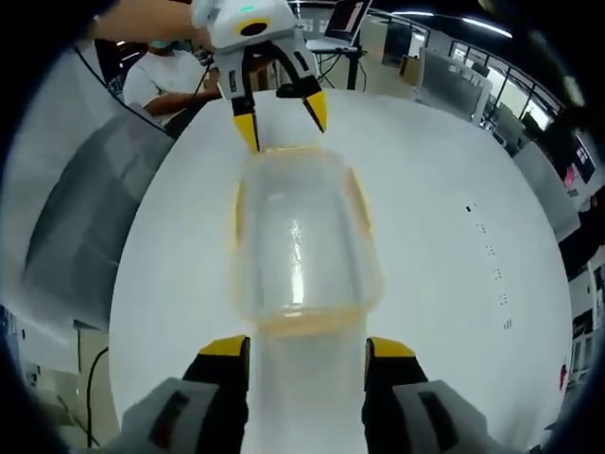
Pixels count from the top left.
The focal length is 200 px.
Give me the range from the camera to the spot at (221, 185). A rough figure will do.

The spot at (221, 185) is at a depth of 28 centimetres.

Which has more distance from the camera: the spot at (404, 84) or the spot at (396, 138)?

Checking the spot at (396, 138) against the spot at (404, 84), the farther from the camera turns out to be the spot at (404, 84).

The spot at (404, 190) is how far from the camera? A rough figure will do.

The distance from the camera to the spot at (404, 190) is 27 centimetres.

